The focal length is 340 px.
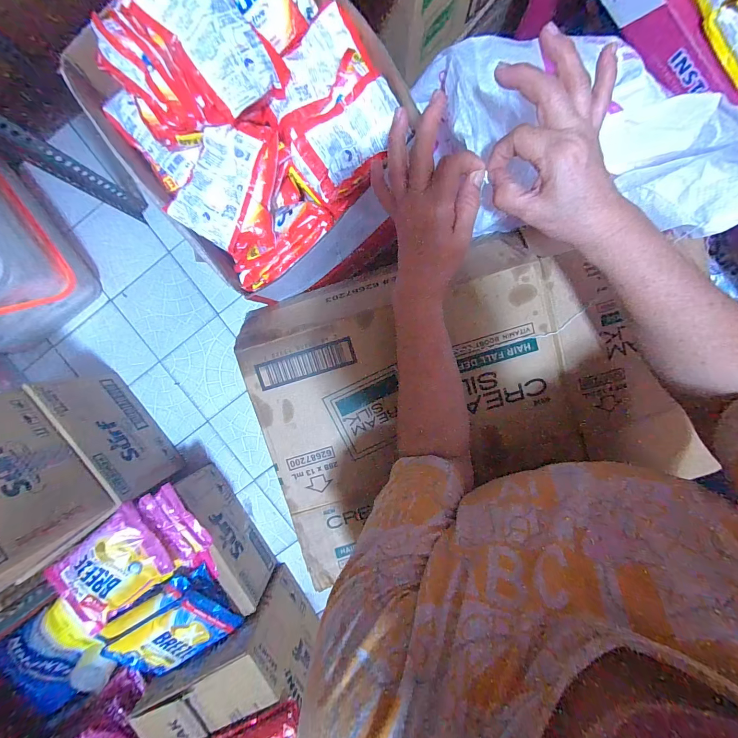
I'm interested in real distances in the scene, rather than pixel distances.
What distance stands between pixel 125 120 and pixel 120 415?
0.65 meters

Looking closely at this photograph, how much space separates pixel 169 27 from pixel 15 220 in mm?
692

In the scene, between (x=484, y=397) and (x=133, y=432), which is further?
(x=133, y=432)

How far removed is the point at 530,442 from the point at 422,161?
0.34 meters

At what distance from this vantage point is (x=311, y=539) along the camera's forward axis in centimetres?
44.0

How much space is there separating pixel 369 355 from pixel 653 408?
14.29 inches

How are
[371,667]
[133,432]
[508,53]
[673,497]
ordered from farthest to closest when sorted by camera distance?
[133,432], [508,53], [673,497], [371,667]

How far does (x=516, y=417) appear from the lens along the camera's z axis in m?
0.43

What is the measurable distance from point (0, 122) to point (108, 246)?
1.175ft

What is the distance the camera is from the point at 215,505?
820mm

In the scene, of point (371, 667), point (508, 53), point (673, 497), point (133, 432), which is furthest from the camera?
point (133, 432)

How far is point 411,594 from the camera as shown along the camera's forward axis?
225 mm

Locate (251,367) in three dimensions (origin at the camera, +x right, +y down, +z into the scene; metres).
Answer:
(-0.146, -0.001, 0.419)

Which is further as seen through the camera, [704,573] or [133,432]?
[133,432]

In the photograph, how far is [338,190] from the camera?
0.38m

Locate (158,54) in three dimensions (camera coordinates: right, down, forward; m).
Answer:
(-0.209, -0.312, 0.335)

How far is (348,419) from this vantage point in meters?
0.43

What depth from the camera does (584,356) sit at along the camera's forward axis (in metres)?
0.42

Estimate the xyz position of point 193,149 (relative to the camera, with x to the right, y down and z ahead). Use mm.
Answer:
(-206, -257, 395)

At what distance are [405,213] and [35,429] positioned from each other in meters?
0.78

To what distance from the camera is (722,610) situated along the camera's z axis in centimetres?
17.5

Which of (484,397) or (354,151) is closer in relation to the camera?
(354,151)

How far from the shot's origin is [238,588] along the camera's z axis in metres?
0.75
